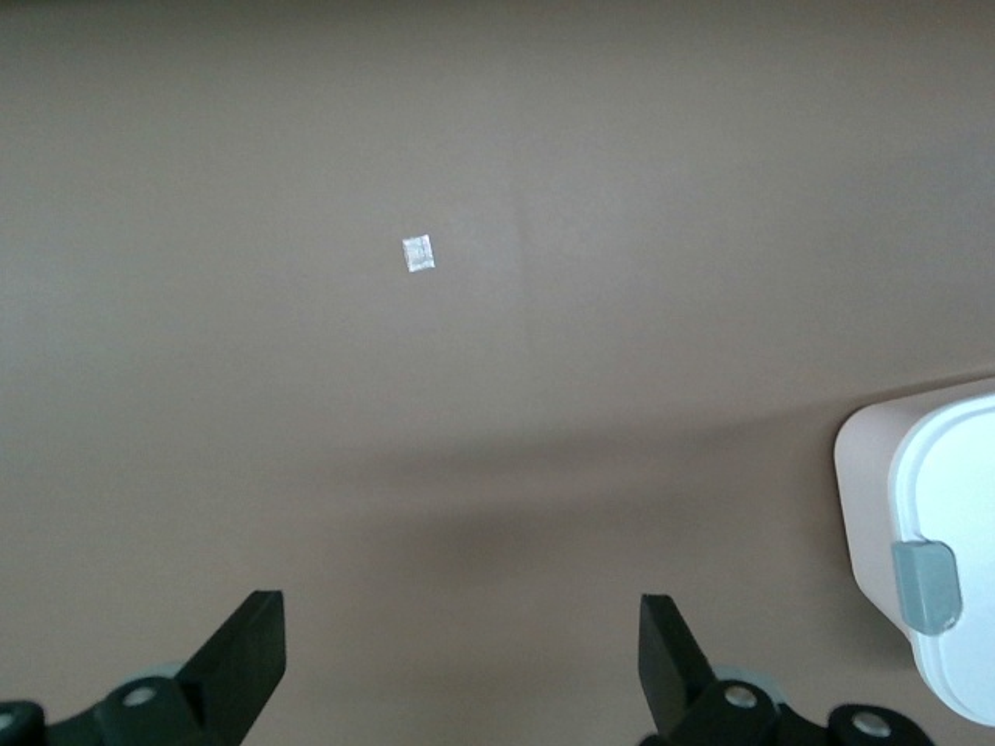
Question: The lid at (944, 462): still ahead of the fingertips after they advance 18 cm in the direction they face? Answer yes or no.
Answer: Yes

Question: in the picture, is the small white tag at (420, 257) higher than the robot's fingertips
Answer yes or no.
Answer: Yes.

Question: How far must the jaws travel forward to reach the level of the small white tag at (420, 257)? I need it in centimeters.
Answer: Approximately 38 cm.

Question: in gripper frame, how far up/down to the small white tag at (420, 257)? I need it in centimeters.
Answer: It's 14 cm up in the gripper's frame.

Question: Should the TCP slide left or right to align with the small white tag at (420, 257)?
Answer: Pretty sure it's left.

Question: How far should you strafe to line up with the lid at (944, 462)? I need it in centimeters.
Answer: From here, 30 cm to the right.

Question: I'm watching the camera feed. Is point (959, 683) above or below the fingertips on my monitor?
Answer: In the picture, point (959, 683) is below the fingertips.

